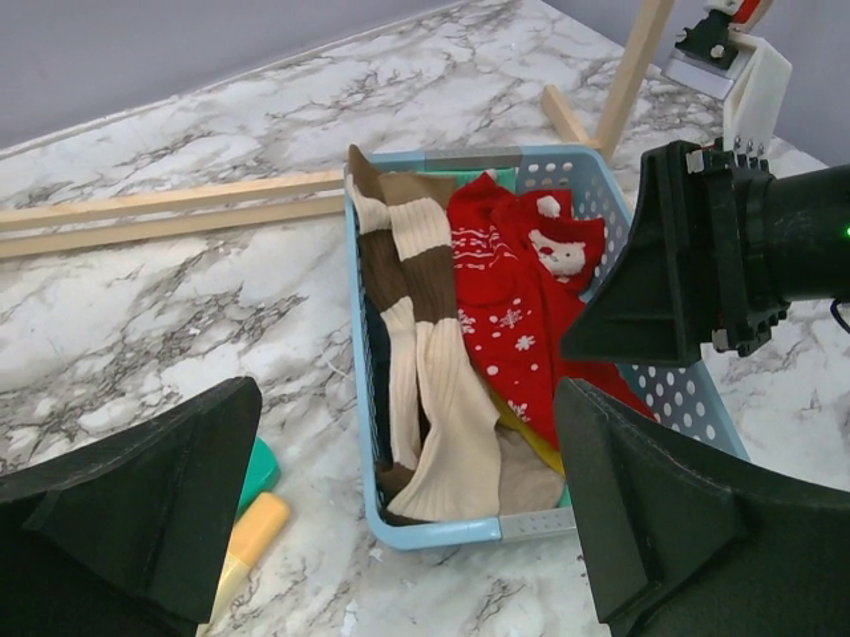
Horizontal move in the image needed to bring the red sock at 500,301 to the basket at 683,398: right.
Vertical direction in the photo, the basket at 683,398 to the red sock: up.
